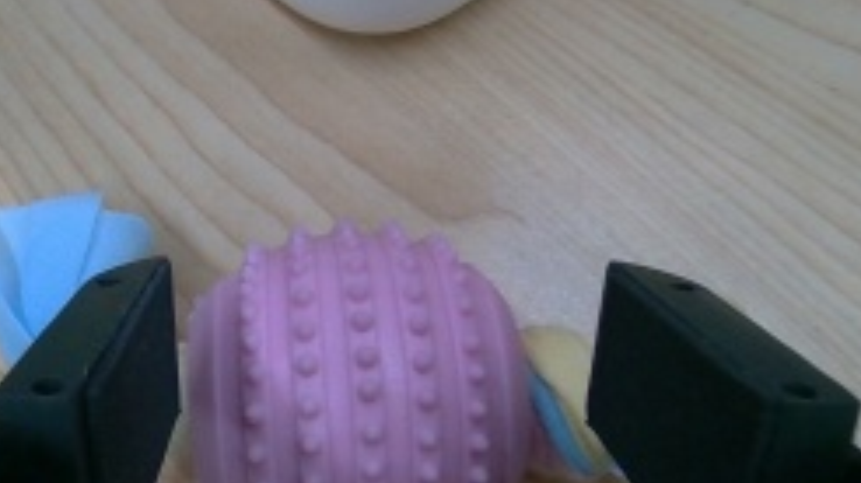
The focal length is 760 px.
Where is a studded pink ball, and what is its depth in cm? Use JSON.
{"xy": [358, 393], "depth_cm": 9.0}
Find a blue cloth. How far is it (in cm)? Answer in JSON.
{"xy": [50, 243], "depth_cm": 13.7}
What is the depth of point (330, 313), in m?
0.094
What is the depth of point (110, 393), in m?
0.075
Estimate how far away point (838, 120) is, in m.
0.170
